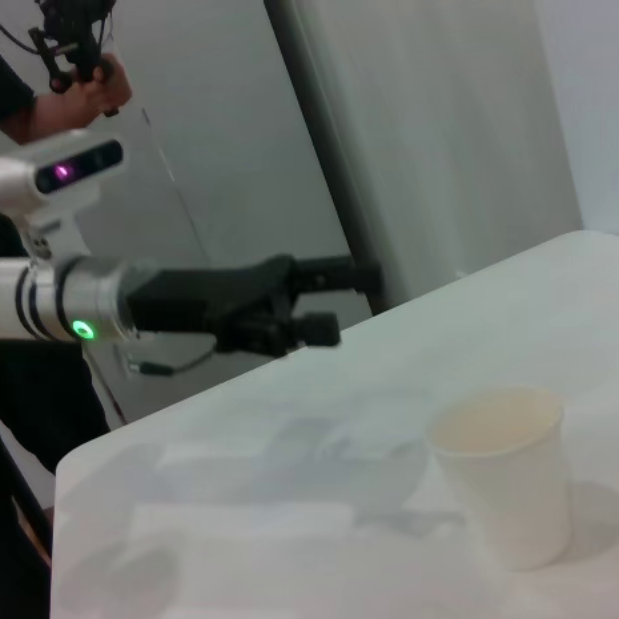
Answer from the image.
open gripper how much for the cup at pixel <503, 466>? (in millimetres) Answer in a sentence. A gripper closing on the cup at pixel <503, 466> needs an opening of about 65 millimetres.
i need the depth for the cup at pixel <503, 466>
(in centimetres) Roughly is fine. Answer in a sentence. The distance between the lens and the cup at pixel <503, 466> is 41 centimetres.
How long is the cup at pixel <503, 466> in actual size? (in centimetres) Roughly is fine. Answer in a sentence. The object referred to as the cup at pixel <503, 466> is roughly 10 centimetres long.
